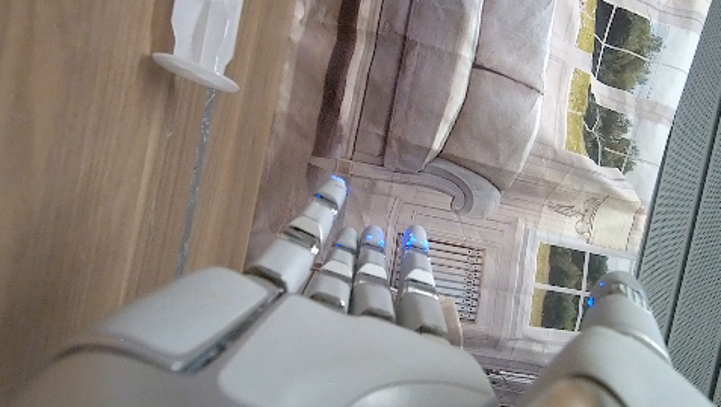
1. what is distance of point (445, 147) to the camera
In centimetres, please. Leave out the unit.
59.4
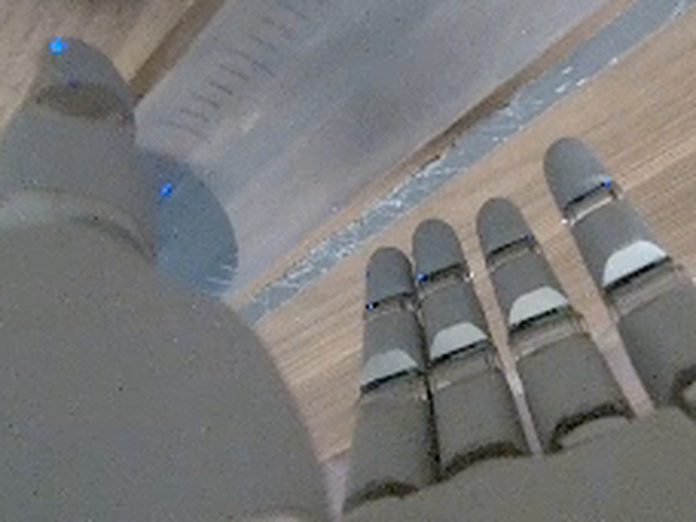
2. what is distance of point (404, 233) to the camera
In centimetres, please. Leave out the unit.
28.6
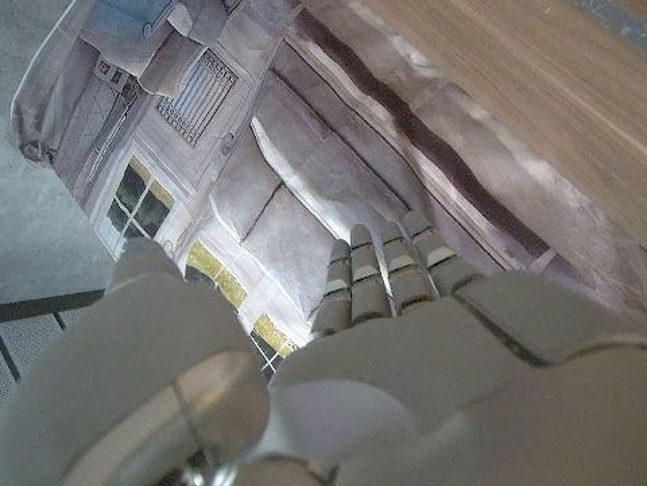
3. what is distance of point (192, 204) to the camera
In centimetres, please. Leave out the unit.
74.6
